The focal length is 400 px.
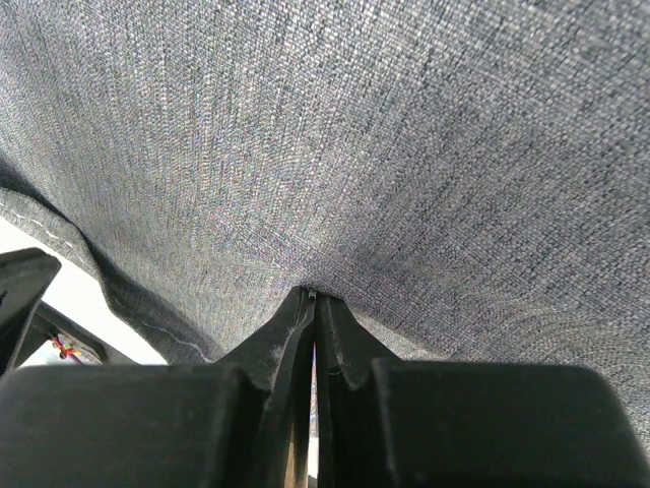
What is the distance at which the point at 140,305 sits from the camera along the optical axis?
0.730 ft

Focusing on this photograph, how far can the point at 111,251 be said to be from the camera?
0.592 ft

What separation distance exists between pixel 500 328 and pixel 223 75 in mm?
98

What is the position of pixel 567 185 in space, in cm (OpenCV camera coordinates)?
(4.3, -1.2, 7.3)

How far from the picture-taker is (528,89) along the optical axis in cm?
6.4

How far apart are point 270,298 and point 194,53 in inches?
3.60

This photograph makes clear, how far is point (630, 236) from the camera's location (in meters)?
0.075

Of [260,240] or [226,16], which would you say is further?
[260,240]

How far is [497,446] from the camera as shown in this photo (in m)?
0.027

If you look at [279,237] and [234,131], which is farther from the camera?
[279,237]

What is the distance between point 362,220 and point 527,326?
5.4 cm

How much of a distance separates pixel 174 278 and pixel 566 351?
0.152 meters

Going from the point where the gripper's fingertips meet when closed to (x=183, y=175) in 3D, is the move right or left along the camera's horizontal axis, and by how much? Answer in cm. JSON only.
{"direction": "left", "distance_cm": 4.3}

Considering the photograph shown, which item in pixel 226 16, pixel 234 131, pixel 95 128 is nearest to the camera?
pixel 226 16

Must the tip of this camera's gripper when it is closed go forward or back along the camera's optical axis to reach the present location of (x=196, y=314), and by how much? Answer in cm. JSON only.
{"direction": "forward", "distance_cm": 4.4}

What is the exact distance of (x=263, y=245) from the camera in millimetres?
126

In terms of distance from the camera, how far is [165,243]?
154 millimetres

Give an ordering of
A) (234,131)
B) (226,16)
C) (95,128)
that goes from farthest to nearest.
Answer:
(95,128) > (234,131) > (226,16)

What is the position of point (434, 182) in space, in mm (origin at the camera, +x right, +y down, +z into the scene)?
(21, -14, 83)

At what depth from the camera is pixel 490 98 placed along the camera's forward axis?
6.7 centimetres

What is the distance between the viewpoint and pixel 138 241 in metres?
0.161

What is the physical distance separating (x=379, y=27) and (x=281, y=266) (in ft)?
0.274

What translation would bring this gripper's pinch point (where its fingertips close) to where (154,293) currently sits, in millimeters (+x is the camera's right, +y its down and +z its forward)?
(-92, 5, 51)

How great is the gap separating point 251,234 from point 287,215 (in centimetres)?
2.0

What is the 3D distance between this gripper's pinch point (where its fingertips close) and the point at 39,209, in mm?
140

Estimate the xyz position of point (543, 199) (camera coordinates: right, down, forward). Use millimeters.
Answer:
(41, -10, 77)
